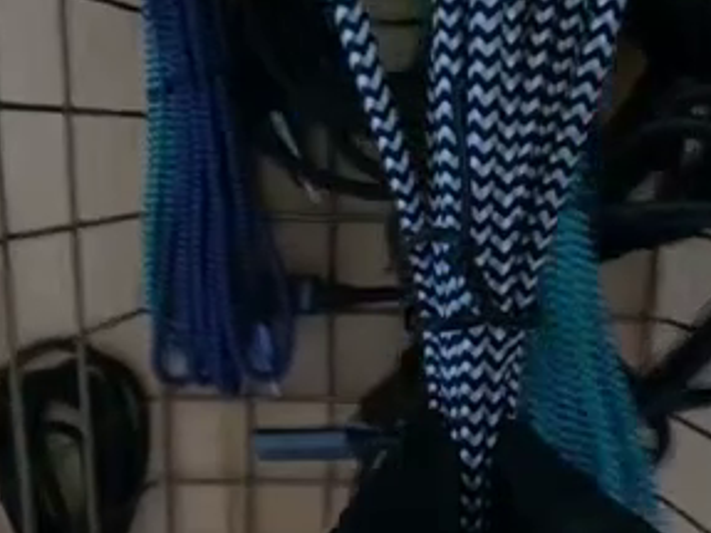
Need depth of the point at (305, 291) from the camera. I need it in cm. Around 24.2 centimeters
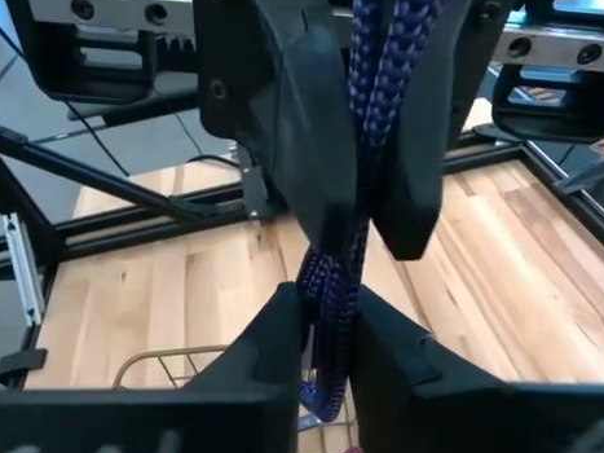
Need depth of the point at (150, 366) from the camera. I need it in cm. Around 48.3 centimeters
